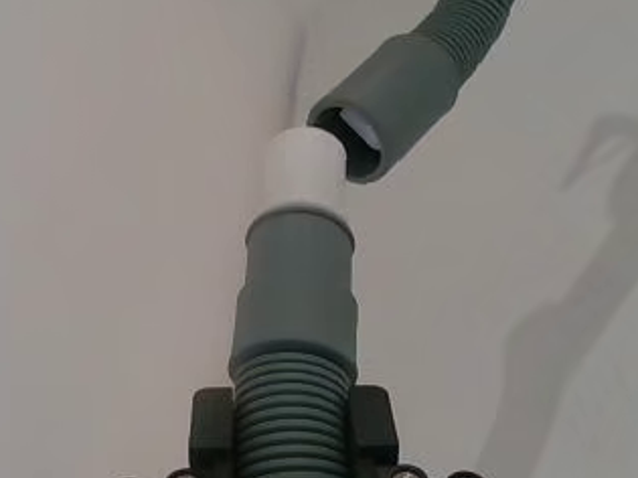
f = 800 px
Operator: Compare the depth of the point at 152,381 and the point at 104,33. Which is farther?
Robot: The point at 104,33.
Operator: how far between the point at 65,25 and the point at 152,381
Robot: 27 centimeters.
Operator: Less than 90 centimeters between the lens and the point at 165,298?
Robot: Yes.
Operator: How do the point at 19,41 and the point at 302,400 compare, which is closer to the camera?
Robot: The point at 302,400.
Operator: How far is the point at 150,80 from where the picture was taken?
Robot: 64 centimeters.
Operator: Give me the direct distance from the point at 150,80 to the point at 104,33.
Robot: 5 centimeters.
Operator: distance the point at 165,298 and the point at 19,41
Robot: 20 centimeters.
